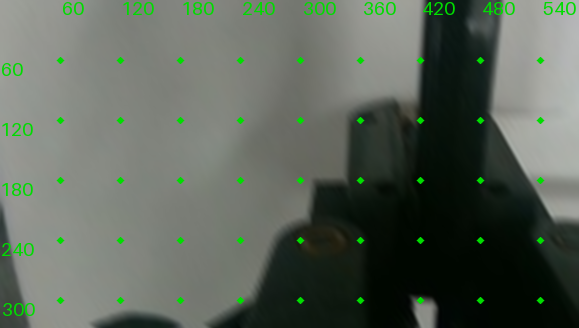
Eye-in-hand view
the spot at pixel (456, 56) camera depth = 0.069 metres.
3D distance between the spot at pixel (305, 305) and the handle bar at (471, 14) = 0.039 metres.
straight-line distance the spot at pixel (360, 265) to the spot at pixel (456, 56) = 0.028 metres.
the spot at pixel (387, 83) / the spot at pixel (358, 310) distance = 0.103 metres.
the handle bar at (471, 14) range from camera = 0.066 metres.
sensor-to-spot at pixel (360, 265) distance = 0.070 metres.
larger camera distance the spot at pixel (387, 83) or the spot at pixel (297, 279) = The spot at pixel (387, 83).
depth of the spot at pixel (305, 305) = 0.065 metres.
